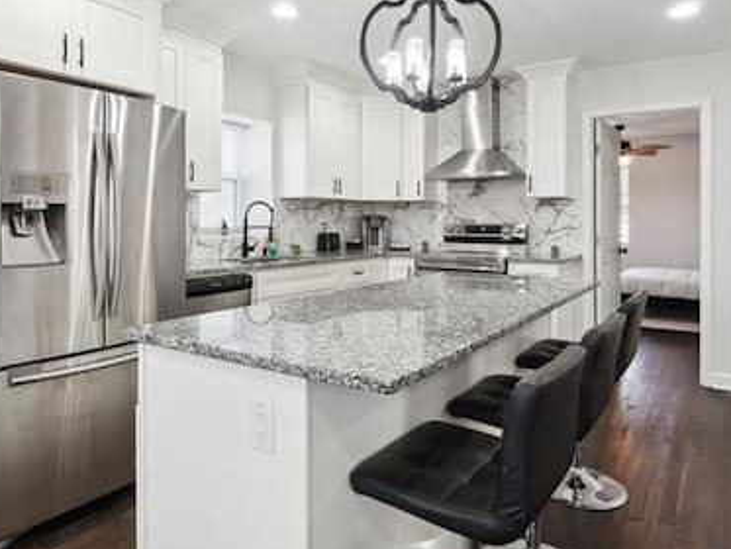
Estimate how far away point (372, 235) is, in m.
5.664
